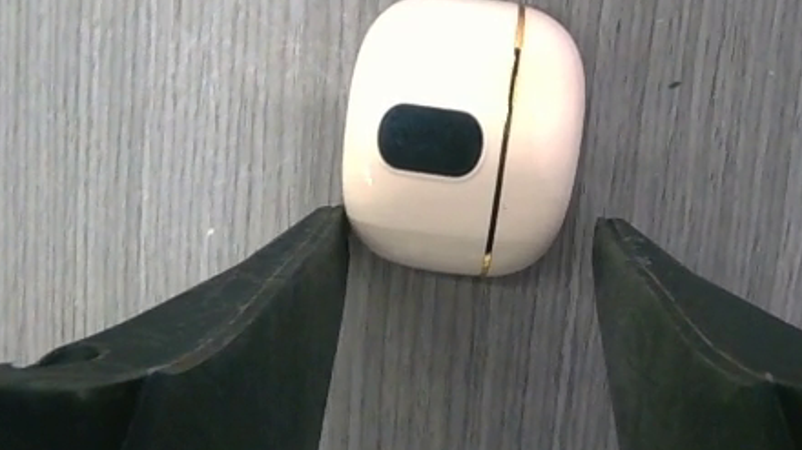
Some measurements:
The estimated depth of the cream charging case at 463,132 from the camera is 0.125m.
